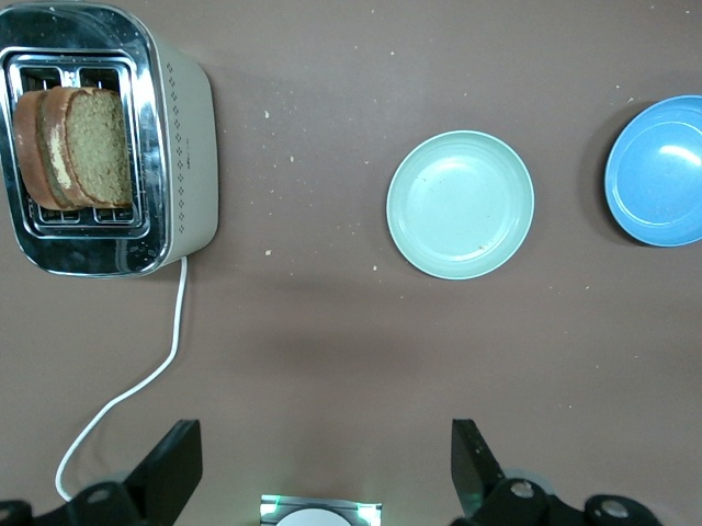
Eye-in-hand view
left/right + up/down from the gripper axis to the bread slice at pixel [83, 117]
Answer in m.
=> Left by 0.225 metres, up by 0.174 metres.
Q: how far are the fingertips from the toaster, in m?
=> 0.419 metres.
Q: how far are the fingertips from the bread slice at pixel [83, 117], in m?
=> 0.358 metres.
